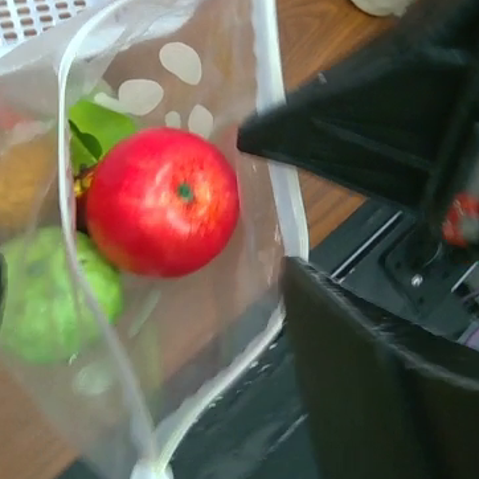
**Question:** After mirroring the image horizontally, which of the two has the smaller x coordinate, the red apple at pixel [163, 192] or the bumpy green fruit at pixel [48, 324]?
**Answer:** the red apple

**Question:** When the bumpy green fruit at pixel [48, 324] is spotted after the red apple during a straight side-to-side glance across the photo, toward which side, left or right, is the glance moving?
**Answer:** left

